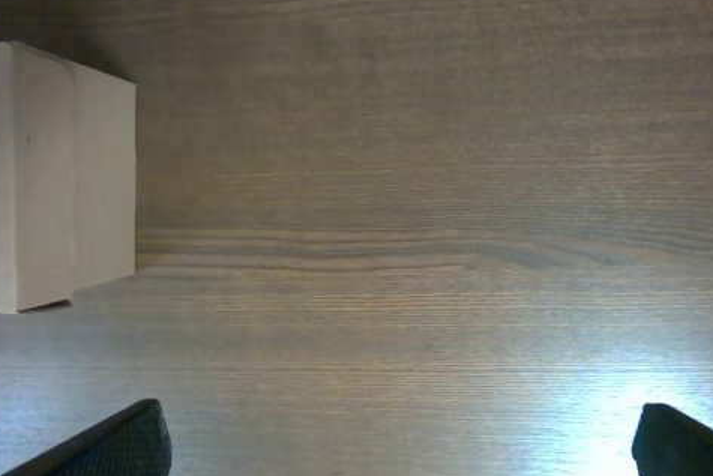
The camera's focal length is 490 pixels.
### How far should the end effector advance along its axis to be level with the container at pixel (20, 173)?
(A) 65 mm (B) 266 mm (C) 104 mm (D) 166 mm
D

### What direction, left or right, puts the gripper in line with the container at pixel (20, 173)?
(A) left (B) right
A

